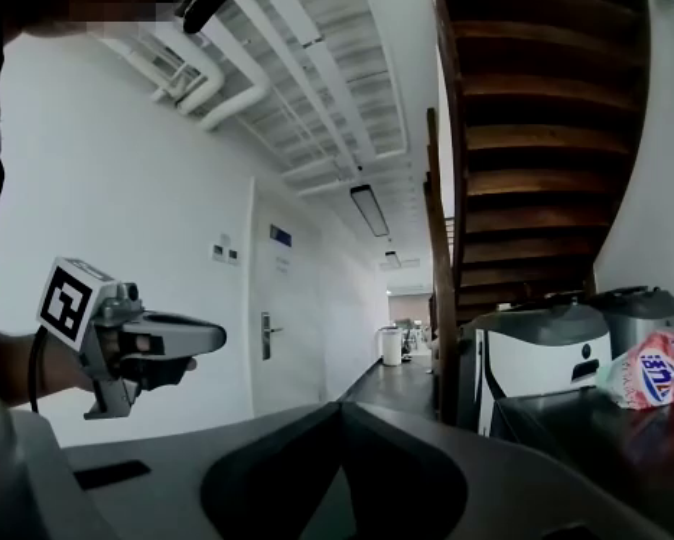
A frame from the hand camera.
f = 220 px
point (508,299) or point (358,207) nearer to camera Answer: point (508,299)
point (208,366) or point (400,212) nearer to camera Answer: point (208,366)
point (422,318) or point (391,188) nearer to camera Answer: point (391,188)
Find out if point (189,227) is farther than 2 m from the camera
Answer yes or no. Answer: no
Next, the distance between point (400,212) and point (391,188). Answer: around 0.65 m
